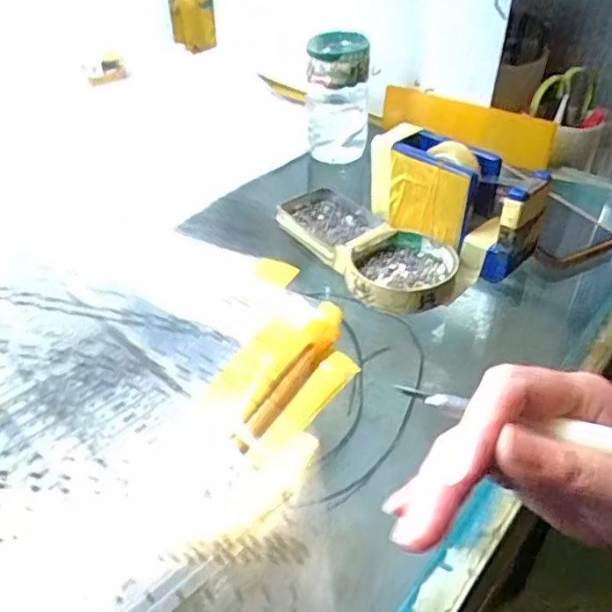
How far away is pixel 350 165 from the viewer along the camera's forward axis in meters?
0.638

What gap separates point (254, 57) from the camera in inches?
39.94

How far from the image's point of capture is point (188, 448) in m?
0.315

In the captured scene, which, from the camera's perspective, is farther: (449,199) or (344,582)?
(449,199)

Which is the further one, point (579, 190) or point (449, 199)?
point (579, 190)

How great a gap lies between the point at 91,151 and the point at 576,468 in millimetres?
746

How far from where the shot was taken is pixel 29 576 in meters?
0.263

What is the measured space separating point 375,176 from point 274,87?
14.15 inches

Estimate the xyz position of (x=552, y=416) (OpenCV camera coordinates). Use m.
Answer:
(0.091, 0.041, 0.220)

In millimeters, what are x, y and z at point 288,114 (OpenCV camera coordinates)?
(-22, -246, 766)

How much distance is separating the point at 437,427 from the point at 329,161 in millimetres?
310

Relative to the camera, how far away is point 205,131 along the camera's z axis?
80.0 cm

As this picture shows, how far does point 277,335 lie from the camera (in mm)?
385

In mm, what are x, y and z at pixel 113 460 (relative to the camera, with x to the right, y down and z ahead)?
(-99, 79, 306)

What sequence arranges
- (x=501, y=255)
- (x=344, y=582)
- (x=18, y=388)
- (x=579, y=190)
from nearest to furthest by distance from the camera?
1. (x=344, y=582)
2. (x=18, y=388)
3. (x=501, y=255)
4. (x=579, y=190)

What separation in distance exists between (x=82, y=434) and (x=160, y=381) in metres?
0.052

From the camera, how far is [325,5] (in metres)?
0.829

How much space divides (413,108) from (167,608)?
0.615 meters

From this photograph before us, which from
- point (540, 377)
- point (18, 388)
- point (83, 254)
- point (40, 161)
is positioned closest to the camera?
point (540, 377)

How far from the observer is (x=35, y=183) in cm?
78.3

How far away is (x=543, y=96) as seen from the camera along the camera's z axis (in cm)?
65.2

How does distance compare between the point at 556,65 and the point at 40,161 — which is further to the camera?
the point at 40,161

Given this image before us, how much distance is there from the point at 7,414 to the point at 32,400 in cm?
1.4
